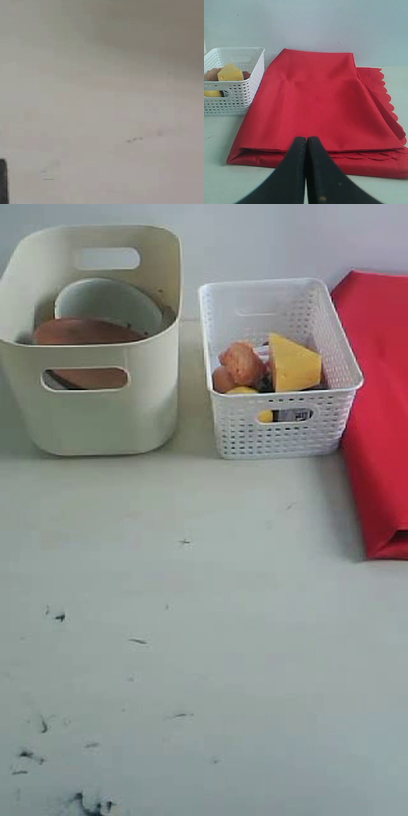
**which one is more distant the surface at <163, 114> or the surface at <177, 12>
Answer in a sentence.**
The surface at <177, 12>, it's more distant.

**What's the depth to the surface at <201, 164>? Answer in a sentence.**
It's roughly 0.369 m from the lens.

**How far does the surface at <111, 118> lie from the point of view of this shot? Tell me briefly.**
About 0.404 m.

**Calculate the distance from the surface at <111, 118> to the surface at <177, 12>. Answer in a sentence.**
That's roughly 0.221 m.

